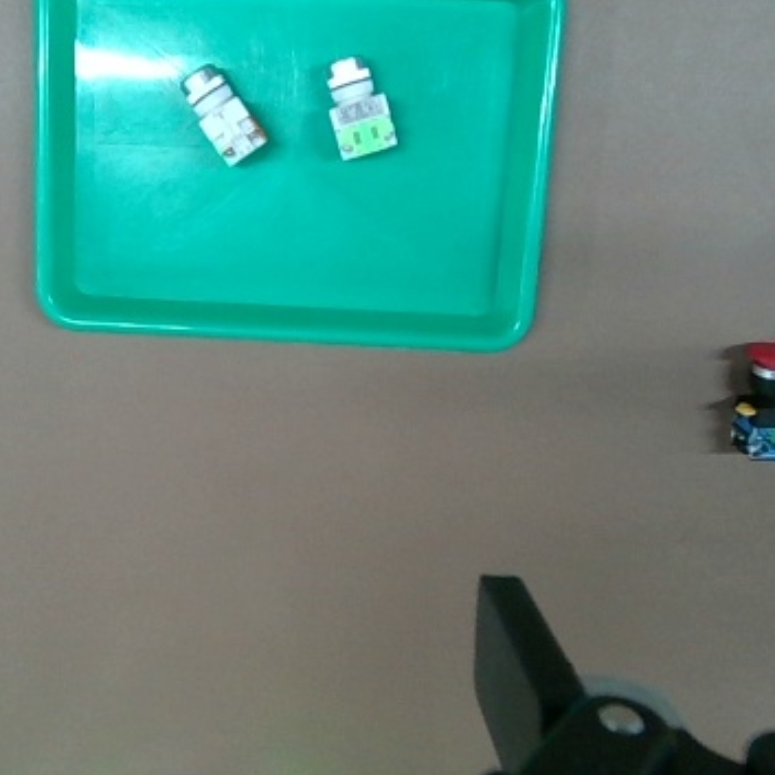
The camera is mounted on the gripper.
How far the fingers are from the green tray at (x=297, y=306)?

442 mm

